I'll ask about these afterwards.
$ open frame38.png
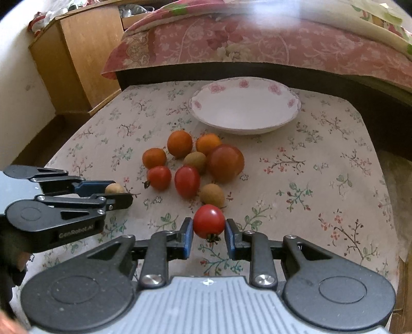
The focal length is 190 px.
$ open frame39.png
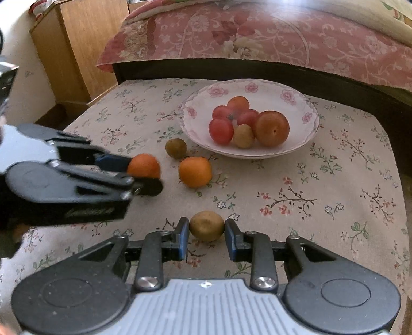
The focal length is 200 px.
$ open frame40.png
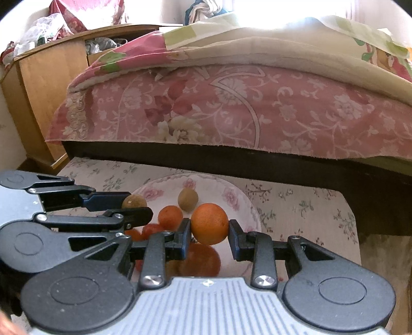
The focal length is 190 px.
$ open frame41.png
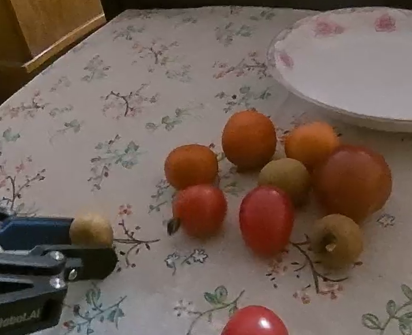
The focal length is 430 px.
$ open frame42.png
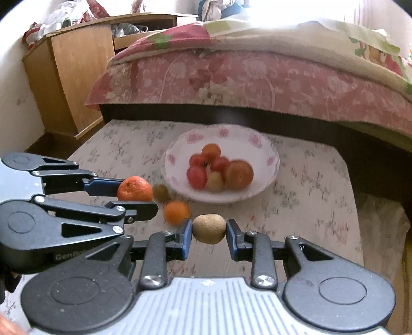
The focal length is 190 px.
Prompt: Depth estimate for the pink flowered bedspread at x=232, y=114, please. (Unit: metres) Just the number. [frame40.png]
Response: 0.251

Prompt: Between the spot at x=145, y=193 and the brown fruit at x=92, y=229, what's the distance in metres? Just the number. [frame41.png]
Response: 0.055

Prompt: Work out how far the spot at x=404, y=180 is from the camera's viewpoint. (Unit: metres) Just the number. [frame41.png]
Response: 0.242

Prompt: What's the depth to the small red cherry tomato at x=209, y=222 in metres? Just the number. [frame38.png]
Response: 0.137

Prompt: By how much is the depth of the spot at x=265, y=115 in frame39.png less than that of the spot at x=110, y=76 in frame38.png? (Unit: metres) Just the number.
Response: 0.260

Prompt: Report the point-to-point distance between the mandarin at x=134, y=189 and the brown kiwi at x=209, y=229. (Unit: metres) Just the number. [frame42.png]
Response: 0.079

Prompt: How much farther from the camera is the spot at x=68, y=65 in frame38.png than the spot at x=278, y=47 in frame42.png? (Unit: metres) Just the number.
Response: 0.288

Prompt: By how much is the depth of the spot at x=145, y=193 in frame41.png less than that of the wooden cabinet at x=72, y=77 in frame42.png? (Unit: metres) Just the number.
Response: 0.324

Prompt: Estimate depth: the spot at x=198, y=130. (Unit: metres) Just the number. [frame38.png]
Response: 0.300

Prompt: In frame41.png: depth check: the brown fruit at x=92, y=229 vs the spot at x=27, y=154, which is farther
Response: spot at x=27, y=154

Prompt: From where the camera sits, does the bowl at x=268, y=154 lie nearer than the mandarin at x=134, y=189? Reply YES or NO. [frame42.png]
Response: NO

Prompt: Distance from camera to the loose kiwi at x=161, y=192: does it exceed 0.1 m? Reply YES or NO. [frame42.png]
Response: YES

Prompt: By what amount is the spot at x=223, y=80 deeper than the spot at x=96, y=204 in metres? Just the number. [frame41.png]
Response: 0.088

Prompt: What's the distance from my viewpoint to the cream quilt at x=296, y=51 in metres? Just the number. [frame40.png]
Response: 0.189

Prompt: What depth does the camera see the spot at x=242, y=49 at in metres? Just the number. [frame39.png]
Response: 0.311

